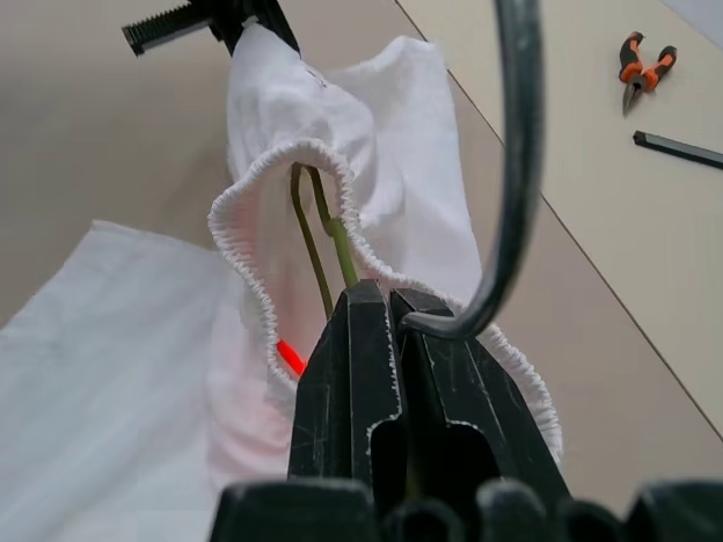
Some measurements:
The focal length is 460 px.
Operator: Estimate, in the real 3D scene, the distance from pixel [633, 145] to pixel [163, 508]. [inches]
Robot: approx. 16.9 inches
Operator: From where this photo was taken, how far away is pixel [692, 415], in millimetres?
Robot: approx. 279 millimetres
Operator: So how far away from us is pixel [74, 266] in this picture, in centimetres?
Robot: approx. 26.1 centimetres
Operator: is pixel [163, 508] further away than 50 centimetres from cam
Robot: no
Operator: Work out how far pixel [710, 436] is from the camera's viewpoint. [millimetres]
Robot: approx. 274 millimetres
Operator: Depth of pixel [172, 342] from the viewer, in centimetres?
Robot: approx. 24.4 centimetres
